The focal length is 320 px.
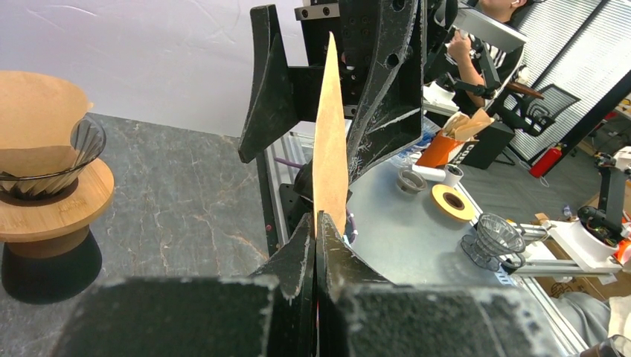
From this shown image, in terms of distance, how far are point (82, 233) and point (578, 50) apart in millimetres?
4473

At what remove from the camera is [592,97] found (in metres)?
3.262

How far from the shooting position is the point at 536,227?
2.830 feet

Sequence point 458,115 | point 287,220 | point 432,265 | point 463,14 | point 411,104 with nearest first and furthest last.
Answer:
point 411,104 → point 287,220 → point 432,265 → point 458,115 → point 463,14

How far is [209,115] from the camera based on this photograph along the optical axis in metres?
0.727

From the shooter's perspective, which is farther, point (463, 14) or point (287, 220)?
point (463, 14)

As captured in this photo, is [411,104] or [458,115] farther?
[458,115]

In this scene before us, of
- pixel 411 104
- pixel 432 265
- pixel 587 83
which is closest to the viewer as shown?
pixel 411 104

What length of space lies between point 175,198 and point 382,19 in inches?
17.84

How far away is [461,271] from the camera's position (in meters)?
0.651

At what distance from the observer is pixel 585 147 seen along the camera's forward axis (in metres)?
3.862

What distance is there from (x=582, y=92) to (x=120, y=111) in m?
4.198

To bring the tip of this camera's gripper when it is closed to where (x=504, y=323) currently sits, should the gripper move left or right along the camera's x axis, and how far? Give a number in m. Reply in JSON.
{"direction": "right", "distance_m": 0.019}

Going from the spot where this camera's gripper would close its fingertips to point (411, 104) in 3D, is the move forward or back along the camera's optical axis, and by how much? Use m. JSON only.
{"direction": "forward", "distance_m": 0.073}

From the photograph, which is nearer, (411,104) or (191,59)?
(411,104)

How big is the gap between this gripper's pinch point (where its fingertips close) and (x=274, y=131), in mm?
140

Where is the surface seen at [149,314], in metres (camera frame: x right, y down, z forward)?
(-0.016, 0.013, 0.031)

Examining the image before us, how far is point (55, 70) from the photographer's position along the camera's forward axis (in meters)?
0.592

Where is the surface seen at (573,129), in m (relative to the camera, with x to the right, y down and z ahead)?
(2.685, -0.526, 3.377)

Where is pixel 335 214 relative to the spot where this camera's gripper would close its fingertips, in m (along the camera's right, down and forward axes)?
(0.009, -0.002, 0.004)

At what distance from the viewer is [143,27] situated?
0.581 meters

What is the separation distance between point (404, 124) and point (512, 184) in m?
3.420

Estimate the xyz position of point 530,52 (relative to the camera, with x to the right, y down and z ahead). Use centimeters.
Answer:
(245.0, -148.0, 370.5)

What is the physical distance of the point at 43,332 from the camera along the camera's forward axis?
33.3cm

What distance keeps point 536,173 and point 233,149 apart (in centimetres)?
384.7

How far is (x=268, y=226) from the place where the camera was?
1.835 ft

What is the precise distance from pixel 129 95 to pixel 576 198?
4297mm
